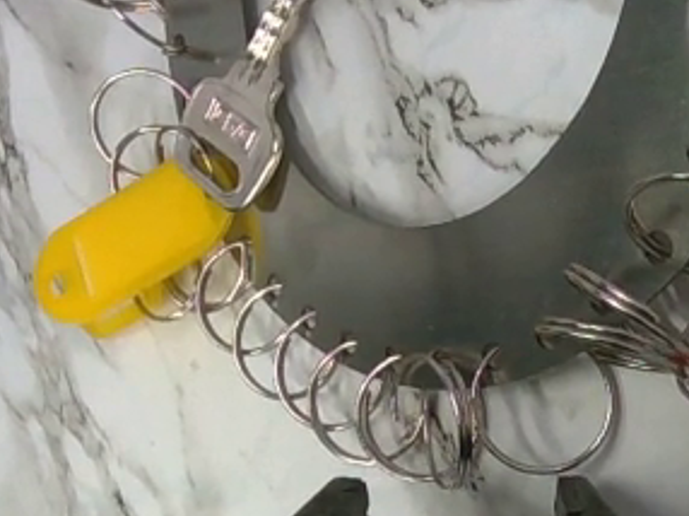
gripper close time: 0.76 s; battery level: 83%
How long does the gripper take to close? The gripper takes 0.76 s to close.
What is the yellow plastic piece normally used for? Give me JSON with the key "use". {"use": "labelling or identifying what it is attached to"}
Roughly how far is pixel <297, 88> from the yellow-tagged key located at <136, 247> in the actual scene? No need to be exact. 5 centimeters.
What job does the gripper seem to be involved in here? Handling keys on a ring holder
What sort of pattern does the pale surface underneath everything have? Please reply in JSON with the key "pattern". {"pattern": "marble-like grey veins"}
